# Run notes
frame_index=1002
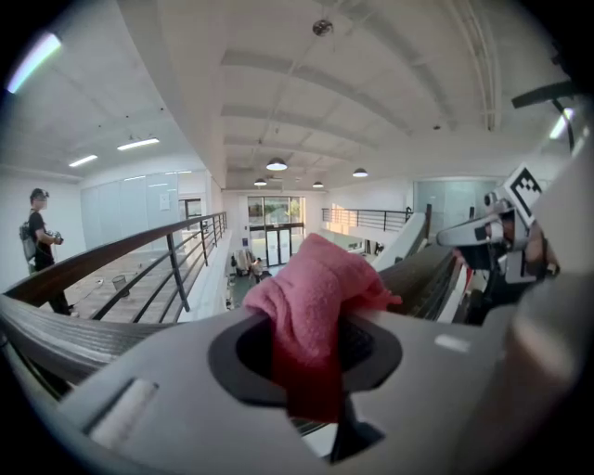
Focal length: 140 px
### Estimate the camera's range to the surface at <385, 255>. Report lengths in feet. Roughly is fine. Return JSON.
{"answer_ft": 9}

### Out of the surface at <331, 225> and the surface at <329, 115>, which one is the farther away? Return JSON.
{"answer": "surface at <331, 225>"}

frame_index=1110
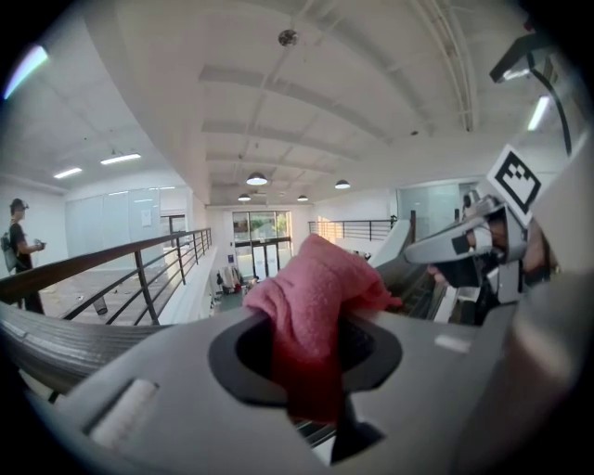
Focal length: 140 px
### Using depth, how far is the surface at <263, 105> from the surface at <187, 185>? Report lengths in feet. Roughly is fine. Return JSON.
{"answer_ft": 8}

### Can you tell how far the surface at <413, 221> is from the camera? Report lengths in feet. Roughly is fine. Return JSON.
{"answer_ft": 12}

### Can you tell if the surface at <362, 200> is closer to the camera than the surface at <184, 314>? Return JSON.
{"answer": false}

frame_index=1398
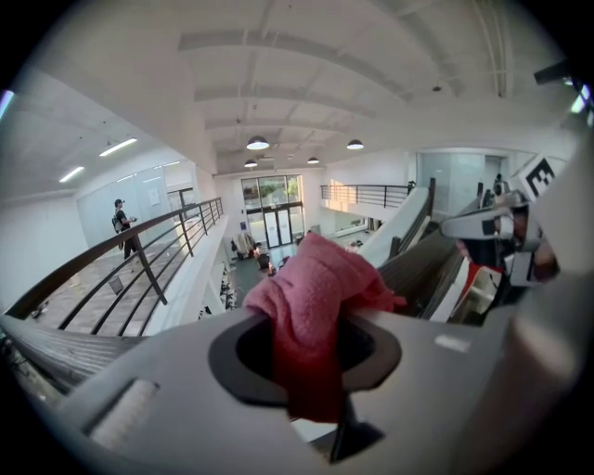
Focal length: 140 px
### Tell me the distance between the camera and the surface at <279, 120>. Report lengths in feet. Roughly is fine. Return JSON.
{"answer_ft": 13}

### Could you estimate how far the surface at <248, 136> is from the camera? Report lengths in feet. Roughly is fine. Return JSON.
{"answer_ft": 16}

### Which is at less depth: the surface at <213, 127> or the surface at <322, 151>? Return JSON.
{"answer": "surface at <213, 127>"}

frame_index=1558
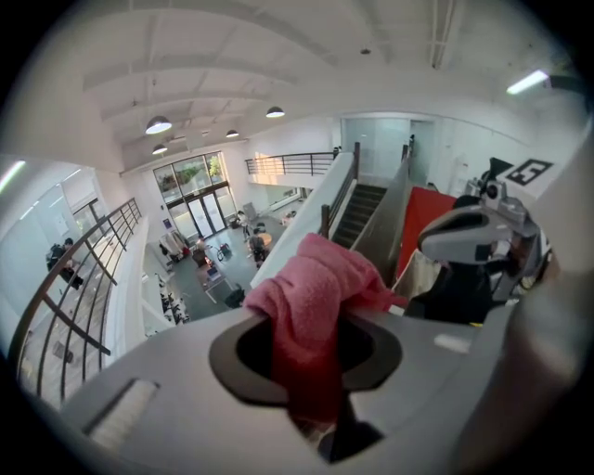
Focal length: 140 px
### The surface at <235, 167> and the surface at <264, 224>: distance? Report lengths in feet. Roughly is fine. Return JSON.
{"answer_ft": 12}

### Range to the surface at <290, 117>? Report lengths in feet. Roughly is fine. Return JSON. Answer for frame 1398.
{"answer_ft": 13}

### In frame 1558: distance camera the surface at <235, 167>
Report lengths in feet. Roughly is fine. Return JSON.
{"answer_ft": 23}

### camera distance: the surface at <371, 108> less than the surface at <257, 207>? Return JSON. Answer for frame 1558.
{"answer": true}

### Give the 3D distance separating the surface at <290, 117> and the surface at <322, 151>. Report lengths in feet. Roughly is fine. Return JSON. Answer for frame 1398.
{"answer_ft": 11}

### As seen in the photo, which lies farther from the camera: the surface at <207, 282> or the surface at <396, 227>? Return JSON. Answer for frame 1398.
{"answer": "surface at <396, 227>"}

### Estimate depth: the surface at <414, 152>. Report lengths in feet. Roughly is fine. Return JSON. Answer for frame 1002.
{"answer_ft": 11}

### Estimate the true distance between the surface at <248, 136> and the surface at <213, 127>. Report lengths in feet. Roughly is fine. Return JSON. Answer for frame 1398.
{"answer_ft": 6}

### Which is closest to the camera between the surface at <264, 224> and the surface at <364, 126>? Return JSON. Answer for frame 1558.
{"answer": "surface at <364, 126>"}

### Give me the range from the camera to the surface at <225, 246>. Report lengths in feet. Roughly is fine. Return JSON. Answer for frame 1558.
{"answer_ft": 19}

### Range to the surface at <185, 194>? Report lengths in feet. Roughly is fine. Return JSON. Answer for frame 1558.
{"answer_ft": 18}

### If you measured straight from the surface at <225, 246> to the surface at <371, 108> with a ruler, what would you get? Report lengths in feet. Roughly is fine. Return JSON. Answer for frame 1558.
{"answer_ft": 24}

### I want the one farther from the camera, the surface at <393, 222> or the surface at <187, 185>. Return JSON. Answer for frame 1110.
{"answer": "surface at <393, 222>"}

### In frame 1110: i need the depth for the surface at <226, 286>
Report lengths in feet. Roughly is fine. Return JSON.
{"answer_ft": 21}

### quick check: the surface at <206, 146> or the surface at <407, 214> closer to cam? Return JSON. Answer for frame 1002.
{"answer": "surface at <206, 146>"}

